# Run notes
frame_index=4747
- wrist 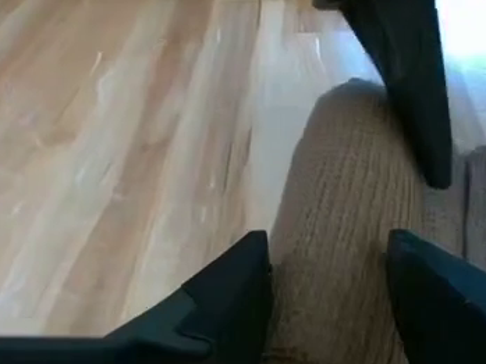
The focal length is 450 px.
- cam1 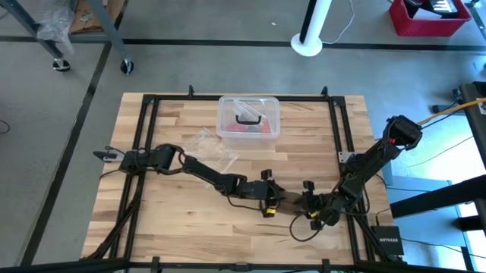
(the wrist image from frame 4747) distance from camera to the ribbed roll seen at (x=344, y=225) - 11.4 cm
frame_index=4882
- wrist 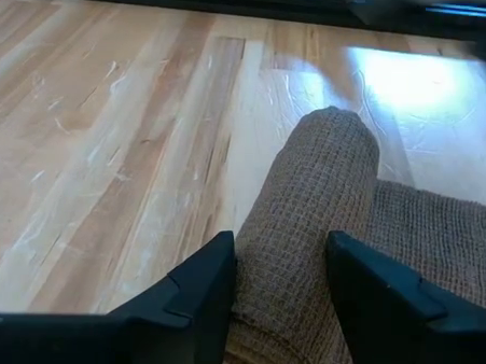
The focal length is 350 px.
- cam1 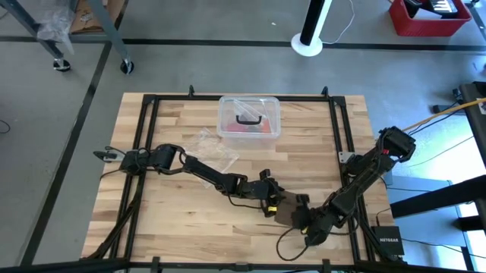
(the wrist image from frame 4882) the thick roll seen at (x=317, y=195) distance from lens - 12.1 cm
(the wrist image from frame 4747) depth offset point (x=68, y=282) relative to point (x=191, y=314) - 9.1 cm
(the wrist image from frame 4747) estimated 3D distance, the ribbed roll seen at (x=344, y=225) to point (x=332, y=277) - 1.5 cm
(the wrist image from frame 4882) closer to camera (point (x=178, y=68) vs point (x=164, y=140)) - point (x=164, y=140)
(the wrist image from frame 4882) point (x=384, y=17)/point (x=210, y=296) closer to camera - point (x=210, y=296)
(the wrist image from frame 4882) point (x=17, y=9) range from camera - 28.9 cm
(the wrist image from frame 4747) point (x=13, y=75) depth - 24.8 cm
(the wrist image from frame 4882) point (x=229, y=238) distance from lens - 9.7 cm
